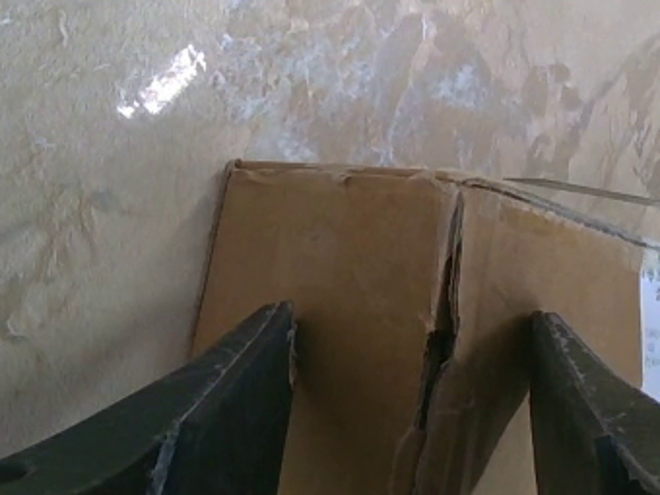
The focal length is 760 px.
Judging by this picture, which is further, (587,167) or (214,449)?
(587,167)

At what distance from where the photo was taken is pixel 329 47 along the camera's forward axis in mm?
196

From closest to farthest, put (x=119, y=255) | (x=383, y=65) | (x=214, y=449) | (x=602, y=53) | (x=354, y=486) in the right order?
(x=214, y=449) < (x=354, y=486) < (x=119, y=255) < (x=383, y=65) < (x=602, y=53)

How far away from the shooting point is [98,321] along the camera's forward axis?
166mm

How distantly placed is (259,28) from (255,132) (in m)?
0.025

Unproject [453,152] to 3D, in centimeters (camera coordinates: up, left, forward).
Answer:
(3.0, -3.9, 23.6)

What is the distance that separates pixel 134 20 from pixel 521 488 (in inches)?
4.84

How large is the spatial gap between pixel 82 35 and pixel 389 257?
75 mm

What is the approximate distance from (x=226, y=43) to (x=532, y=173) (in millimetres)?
137

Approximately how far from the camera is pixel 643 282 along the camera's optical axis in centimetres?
17.7

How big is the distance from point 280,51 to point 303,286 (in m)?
0.065

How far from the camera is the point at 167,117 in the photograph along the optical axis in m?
0.169

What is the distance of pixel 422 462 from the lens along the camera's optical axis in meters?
0.130

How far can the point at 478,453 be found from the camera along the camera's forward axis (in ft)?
0.455

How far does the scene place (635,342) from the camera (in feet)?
0.575

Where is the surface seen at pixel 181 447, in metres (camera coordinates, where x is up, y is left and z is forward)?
(-0.022, 0.016, 0.088)

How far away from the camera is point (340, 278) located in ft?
0.476

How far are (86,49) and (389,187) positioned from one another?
66 mm

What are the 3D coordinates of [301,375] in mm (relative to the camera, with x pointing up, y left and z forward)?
(-24, 5, 150)

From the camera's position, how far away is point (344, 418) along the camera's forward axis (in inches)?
5.52

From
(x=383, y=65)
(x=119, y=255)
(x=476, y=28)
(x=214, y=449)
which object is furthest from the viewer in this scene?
(x=476, y=28)

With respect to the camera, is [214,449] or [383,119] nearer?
[214,449]

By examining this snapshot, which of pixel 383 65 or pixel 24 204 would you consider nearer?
pixel 24 204
